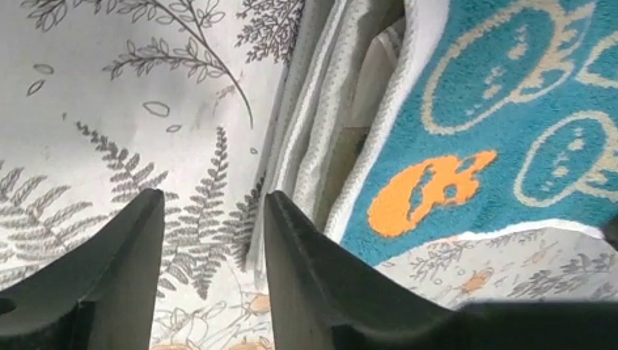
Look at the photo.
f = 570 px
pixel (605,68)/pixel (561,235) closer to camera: pixel (605,68)
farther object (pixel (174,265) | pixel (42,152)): pixel (174,265)
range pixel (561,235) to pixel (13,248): 300 mm
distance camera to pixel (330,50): 159 mm
